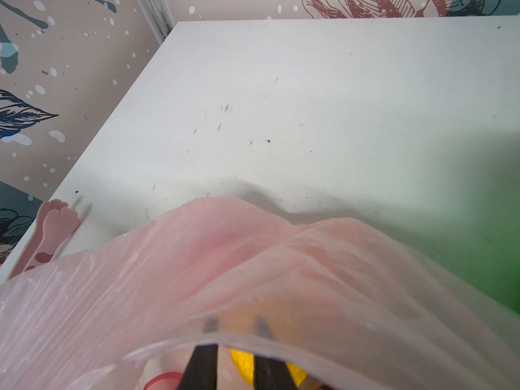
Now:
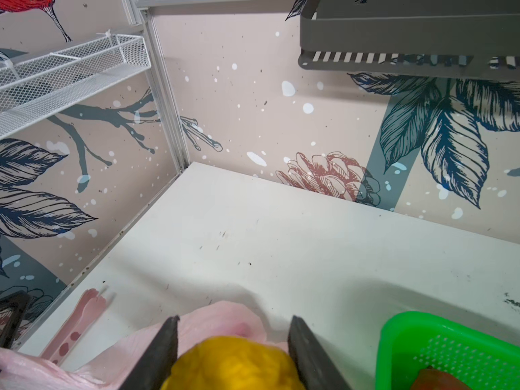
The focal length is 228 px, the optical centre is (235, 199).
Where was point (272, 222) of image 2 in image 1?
[300, 77]
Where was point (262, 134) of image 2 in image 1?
out of view
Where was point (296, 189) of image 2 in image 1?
[338, 20]
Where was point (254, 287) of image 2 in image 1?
[277, 172]
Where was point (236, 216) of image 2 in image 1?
[244, 80]
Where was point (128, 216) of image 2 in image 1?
[105, 113]
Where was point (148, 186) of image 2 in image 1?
[121, 67]
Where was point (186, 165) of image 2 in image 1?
[169, 30]
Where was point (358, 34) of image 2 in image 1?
out of view
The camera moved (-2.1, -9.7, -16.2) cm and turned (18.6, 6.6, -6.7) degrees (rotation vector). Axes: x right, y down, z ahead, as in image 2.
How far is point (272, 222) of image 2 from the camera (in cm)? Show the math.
Same point in image 1: (300, 77)
Lens distortion: small, but non-square pixels can throw off triangulation
Estimated depth: about 56.2 cm
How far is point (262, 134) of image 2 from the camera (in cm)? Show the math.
Same point in image 1: out of view, so can't triangulate
Estimated depth: about 61.1 cm
